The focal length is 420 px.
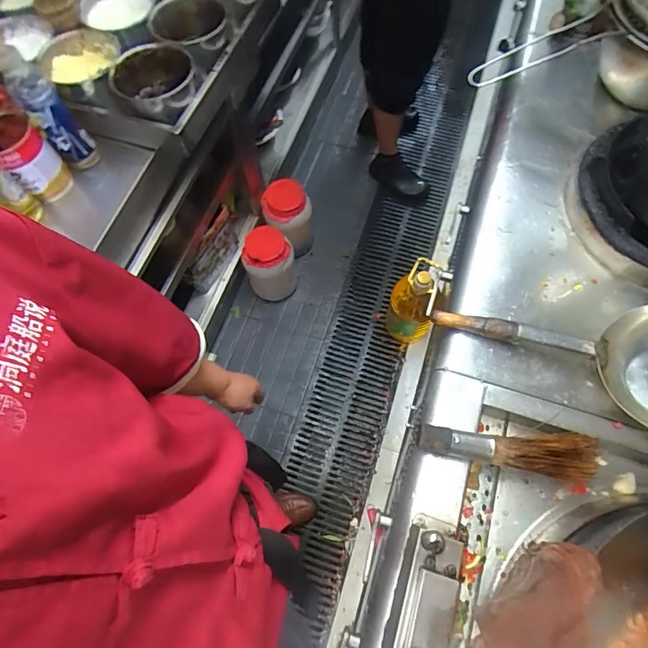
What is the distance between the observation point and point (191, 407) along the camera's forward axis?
50.1 centimetres

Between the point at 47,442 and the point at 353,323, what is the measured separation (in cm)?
140.3

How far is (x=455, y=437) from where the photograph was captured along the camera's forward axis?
60.3cm

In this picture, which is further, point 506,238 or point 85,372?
point 506,238

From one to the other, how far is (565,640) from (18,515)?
1.694ft

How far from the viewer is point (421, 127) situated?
202.6 cm

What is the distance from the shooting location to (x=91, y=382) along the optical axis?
27.7 cm

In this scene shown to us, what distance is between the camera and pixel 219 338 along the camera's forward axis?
61.64 inches

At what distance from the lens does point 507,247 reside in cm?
76.9

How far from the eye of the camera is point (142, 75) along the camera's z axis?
2.988 feet

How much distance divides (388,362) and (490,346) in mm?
836

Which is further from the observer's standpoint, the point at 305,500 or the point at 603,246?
the point at 305,500

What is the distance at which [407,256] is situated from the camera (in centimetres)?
171.6

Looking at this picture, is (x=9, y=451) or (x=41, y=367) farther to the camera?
(x=41, y=367)

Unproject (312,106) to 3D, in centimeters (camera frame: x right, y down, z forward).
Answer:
(-5.0, -98.2, 191.1)

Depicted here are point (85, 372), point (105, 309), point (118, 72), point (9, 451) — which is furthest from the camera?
point (118, 72)

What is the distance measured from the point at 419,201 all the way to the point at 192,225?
3.180 feet

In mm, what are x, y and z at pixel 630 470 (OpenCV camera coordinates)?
(480, 229, 664)

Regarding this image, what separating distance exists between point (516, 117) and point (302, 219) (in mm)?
758

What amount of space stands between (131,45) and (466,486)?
106.2cm

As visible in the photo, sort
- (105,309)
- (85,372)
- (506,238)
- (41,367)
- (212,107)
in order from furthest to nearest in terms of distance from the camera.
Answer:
(212,107) > (506,238) > (105,309) > (85,372) > (41,367)

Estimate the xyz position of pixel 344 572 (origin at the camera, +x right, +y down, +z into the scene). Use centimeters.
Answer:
(6.0, 74.7, 127.5)

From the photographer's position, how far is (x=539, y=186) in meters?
0.826
